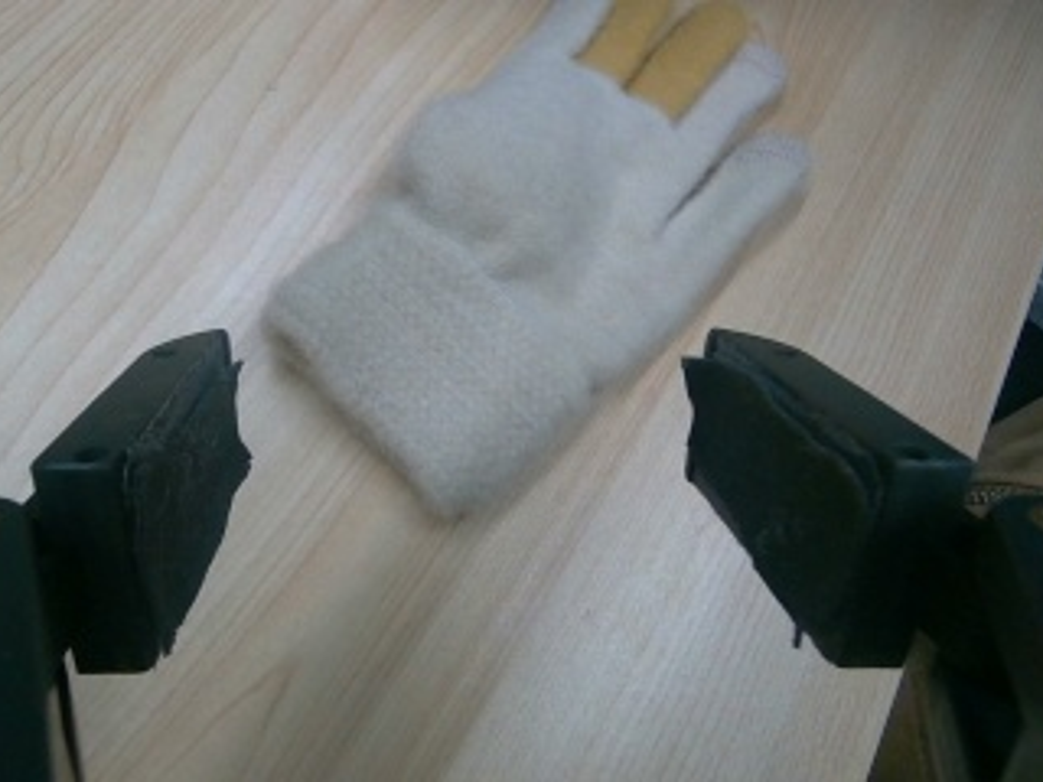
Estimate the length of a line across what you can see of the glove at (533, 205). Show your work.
Actual size ≈ 9.0 cm
Opposite edges: (437, 104), (662, 340)
Size in pixels = √((662 − 437)² + (340 − 104)²) = 326 px
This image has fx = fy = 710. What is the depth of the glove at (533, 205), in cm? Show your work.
Distance from the camera = focal length × actual size / size in pixels = 710 × 9.0 / 326 = 19.6 cm
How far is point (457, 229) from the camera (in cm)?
18.1
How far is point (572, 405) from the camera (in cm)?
18.0
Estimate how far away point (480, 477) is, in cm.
17.0
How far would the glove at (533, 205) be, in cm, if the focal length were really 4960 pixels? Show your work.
Distance from the camera = focal length × actual size / size in pixels = 4960 × 9.0 / 326 = 136.9 cm
